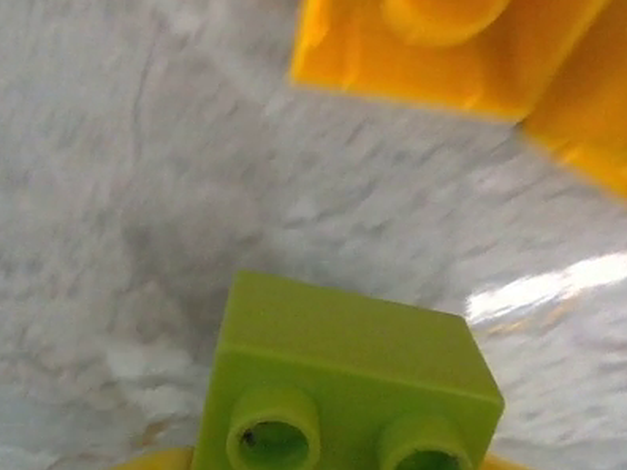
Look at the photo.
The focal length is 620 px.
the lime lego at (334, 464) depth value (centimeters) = 7.3
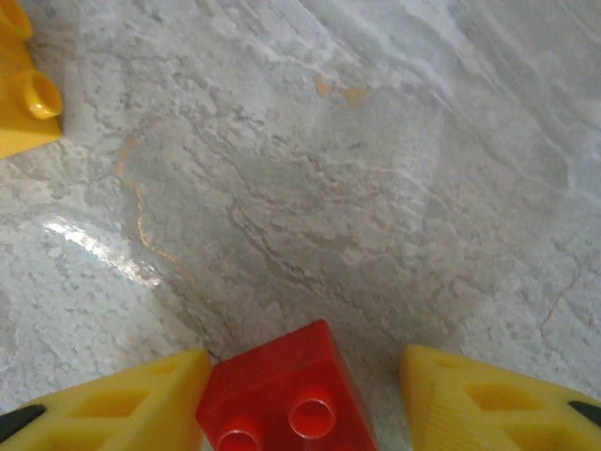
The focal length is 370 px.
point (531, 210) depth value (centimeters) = 8.9
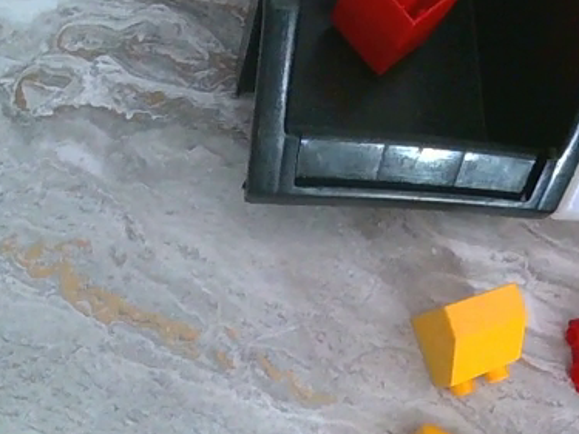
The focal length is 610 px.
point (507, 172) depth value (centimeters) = 21.7
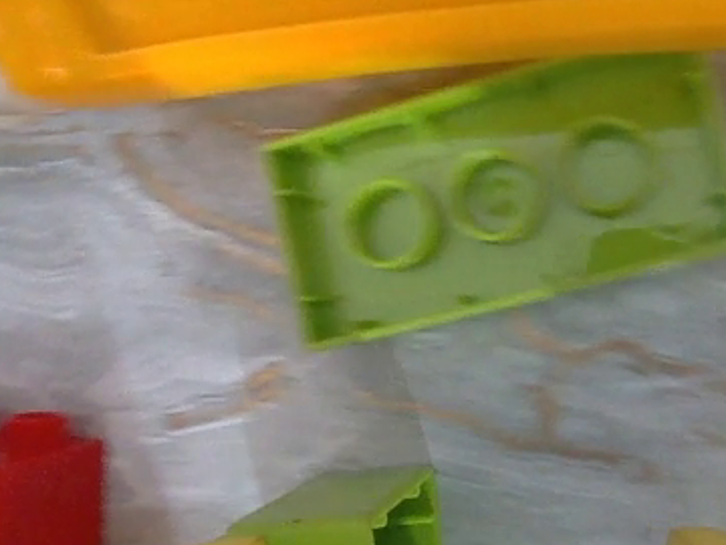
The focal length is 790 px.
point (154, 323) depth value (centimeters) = 14.0
